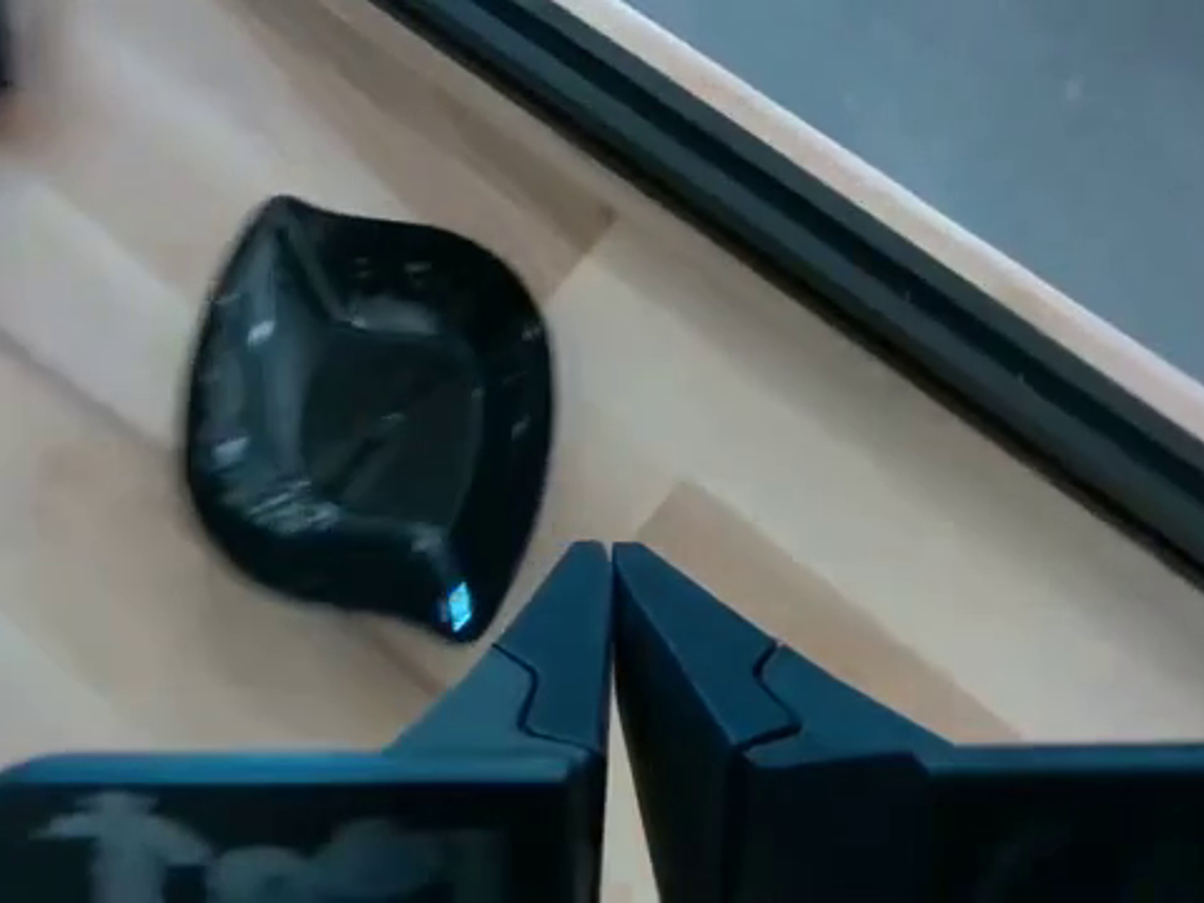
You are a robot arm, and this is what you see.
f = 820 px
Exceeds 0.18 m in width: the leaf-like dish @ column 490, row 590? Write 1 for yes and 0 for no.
0
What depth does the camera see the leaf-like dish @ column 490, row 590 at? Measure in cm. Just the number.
17.3
